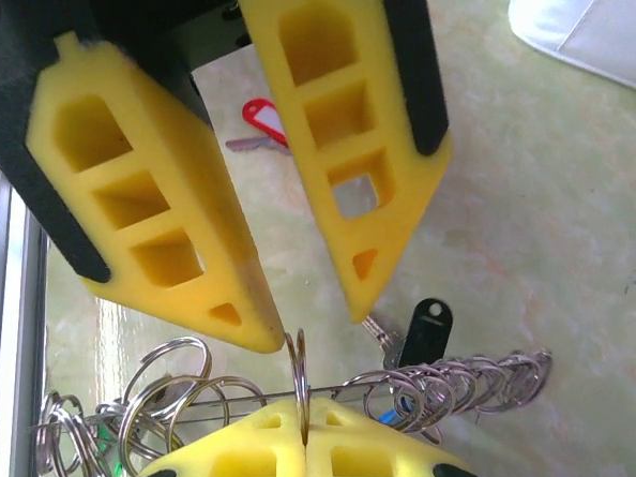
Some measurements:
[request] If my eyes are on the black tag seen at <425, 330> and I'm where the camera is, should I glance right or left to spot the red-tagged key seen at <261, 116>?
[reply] left
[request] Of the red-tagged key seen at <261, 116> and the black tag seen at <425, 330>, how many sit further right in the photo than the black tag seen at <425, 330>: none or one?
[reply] none
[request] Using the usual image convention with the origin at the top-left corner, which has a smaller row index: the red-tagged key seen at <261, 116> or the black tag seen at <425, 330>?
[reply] the red-tagged key
